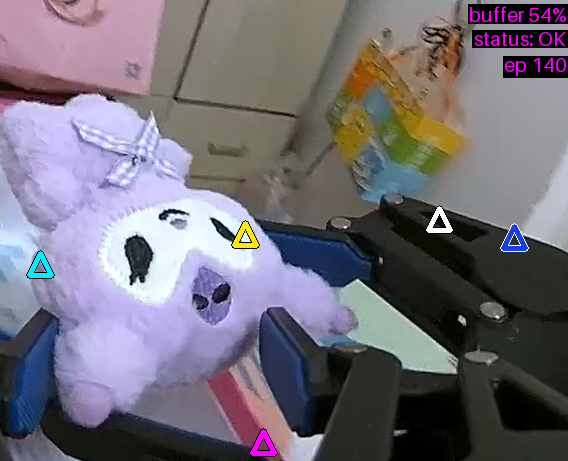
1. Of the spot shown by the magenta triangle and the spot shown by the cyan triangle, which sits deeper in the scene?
Looking at the spot shown by the magenta triangle and the spot shown by the cyan triangle, the one further back is the spot shown by the magenta triangle.
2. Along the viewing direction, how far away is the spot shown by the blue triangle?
From the viewpoint of this photo, the spot shown by the blue triangle is 0.193 m away.
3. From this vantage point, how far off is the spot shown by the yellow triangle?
The camera sees the spot shown by the yellow triangle at a depth of 0.172 m.
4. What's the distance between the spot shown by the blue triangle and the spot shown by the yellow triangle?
In the real scene, the spot shown by the blue triangle and the spot shown by the yellow triangle are separated by 0.092 m, point to point.
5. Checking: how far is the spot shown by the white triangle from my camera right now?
The spot shown by the white triangle is at a depth of 0.206 m.
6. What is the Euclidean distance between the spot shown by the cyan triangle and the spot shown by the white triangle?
The straight-line distance between the spot shown by the cyan triangle and the spot shown by the white triangle is 0.133 m.
